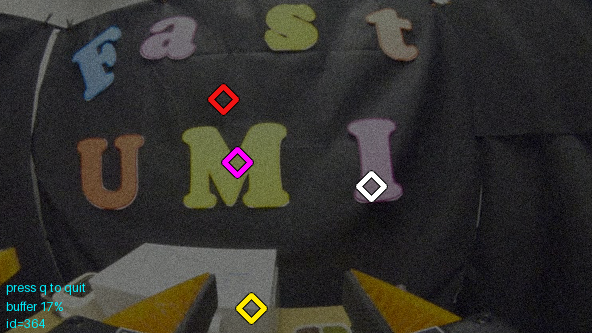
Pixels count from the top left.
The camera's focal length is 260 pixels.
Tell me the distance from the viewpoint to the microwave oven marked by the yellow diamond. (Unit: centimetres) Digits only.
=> 38
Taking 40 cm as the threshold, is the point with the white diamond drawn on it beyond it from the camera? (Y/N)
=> Y.
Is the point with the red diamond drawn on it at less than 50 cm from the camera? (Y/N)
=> N.
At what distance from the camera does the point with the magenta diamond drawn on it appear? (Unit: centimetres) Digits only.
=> 80
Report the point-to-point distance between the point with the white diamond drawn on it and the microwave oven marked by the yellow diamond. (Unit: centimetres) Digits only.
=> 57
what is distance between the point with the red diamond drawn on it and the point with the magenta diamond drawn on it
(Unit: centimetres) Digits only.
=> 24
